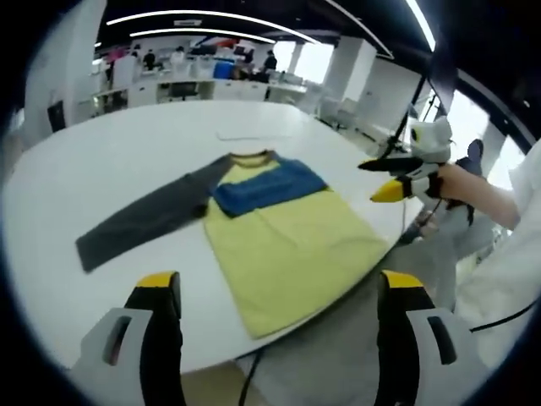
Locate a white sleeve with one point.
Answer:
(516, 254)

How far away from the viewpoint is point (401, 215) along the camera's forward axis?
519 mm

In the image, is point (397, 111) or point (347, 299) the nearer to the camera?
point (347, 299)

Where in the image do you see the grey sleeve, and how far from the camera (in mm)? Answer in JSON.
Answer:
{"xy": [147, 222], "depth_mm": 275}

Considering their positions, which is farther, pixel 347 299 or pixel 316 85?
pixel 316 85

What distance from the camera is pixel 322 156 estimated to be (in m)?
0.675

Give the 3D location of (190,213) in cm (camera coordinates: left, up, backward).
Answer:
(17.1, -2.9, -32.3)

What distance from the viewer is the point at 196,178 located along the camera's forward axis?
1.323 feet

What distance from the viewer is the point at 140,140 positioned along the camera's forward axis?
0.470m

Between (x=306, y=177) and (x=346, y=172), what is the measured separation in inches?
8.32

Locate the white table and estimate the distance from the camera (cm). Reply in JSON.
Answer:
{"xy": [127, 161], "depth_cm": 37.8}

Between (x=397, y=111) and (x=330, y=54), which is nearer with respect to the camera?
(x=397, y=111)

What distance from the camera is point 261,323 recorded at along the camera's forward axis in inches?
8.30

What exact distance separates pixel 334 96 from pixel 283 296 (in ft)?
15.508

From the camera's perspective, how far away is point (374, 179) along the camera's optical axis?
2.170 feet

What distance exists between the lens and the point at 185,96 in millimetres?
2538

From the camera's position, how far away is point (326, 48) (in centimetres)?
467.8

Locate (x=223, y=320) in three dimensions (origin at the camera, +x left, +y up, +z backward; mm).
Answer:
(76, -170, -201)

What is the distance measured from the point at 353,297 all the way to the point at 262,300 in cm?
17.8

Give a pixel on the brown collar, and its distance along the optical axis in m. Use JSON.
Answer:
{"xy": [254, 156], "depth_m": 0.534}

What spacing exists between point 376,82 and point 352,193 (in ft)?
17.362
